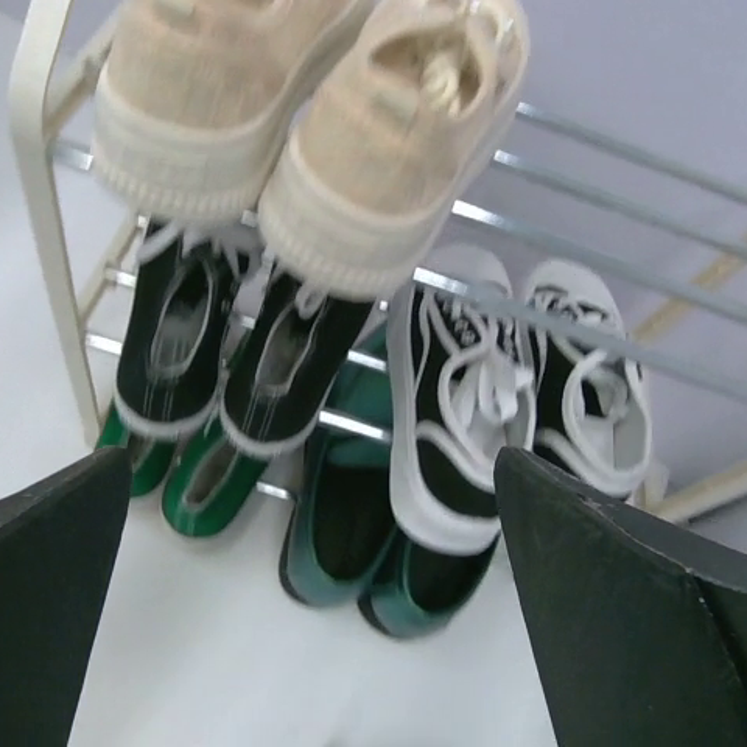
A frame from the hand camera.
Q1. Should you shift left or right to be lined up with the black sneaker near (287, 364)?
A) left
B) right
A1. A

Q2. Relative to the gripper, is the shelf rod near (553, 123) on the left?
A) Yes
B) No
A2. B

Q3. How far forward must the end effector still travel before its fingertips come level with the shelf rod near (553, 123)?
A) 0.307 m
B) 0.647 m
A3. A

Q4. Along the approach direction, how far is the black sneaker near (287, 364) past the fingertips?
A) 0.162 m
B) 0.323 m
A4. A

